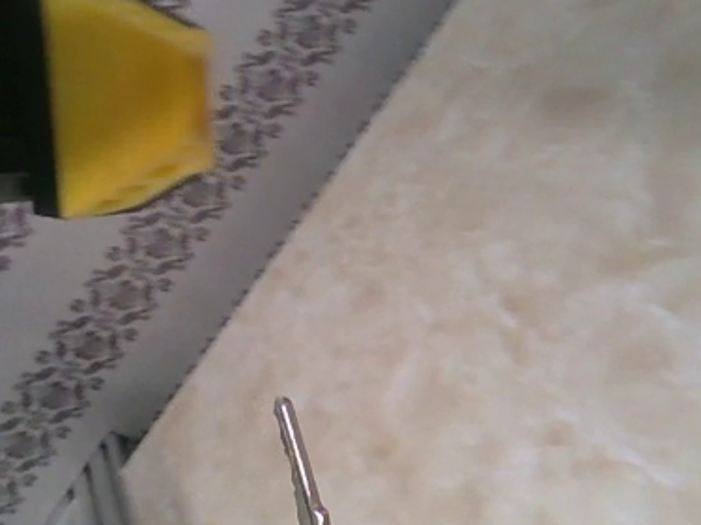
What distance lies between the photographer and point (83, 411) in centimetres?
69.8

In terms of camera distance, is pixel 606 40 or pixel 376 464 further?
pixel 606 40

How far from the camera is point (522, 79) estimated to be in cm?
52.7

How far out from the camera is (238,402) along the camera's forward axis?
0.569m

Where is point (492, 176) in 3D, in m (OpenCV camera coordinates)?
(0.092, -0.055, 0.491)

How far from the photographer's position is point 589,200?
0.414m

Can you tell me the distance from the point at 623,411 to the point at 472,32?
38.4cm

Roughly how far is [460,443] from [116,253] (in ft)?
1.357

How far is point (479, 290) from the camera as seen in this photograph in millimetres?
438

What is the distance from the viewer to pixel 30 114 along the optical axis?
7.67 inches

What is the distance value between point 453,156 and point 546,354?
204mm

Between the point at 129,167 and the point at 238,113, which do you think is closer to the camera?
the point at 129,167

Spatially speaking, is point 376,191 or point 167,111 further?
point 376,191

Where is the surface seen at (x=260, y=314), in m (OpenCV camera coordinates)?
(-0.076, 0.045, 0.619)

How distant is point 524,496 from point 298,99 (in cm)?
47.3

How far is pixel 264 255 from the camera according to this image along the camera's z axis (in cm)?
73.4

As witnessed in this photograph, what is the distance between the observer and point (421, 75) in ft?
2.105
